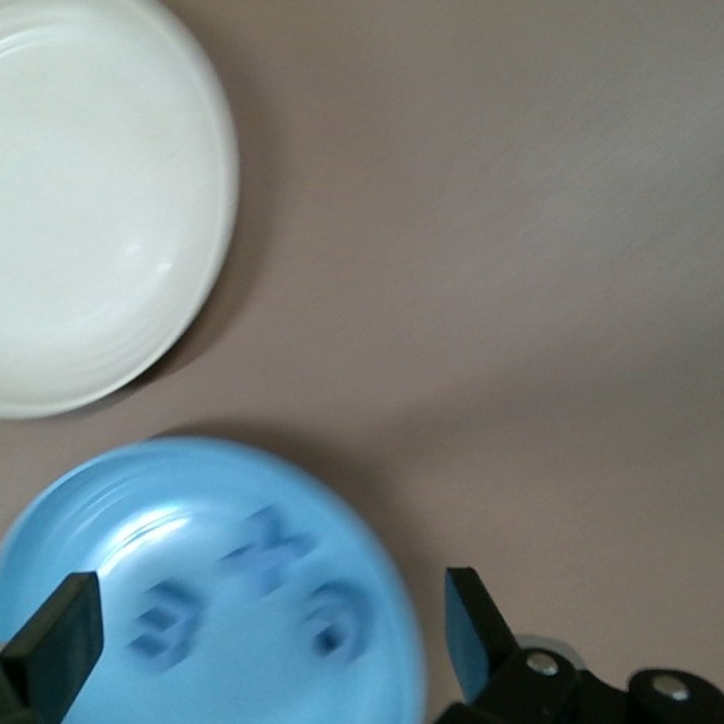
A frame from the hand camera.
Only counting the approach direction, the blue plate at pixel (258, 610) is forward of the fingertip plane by 4 in.
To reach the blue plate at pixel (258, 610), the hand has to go left.
